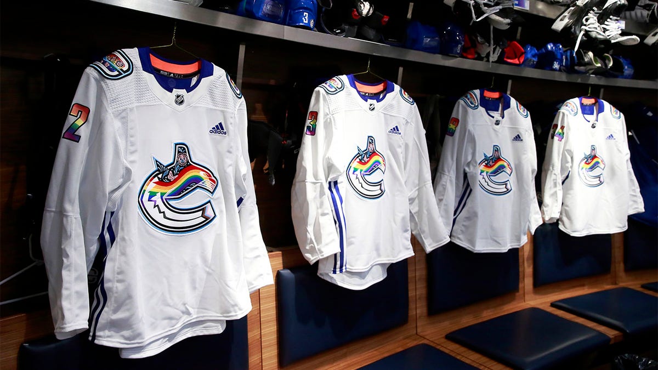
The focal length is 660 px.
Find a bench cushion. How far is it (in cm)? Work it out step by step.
Pixel: (335, 310)
Edges: (278, 322), (407, 295)
Size in pixels = √((407 − 278)² + (322 − 295)²) = 132 px
Actual size ≈ 44.7 cm
Depth = focal length × actual size ÷ size in pixels = 660 × 44.7 ÷ 132 = 223.5 cm
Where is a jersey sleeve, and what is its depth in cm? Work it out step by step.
Pixel: (80, 203)
Edges: (60, 337), (92, 73)
Size in pixels = √((92 − 60)² + (337 − 73)²) = 266 px
Actual size ≈ 66.1 cm
Depth = focal length × actual size ÷ size in pixels = 660 × 66.1 ÷ 266 = 164.0 cm
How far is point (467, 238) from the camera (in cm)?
262.7
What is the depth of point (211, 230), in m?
1.860
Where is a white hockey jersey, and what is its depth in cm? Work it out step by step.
Pixel: (154, 206)
Edges: (143, 356), (159, 58)
Size in pixels = √((159 − 143)² + (356 − 58)²) = 298 px
Actual size ≈ 79.4 cm
Depth = focal length × actual size ÷ size in pixels = 660 × 79.4 ÷ 298 = 175.9 cm
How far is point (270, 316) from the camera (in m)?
2.153
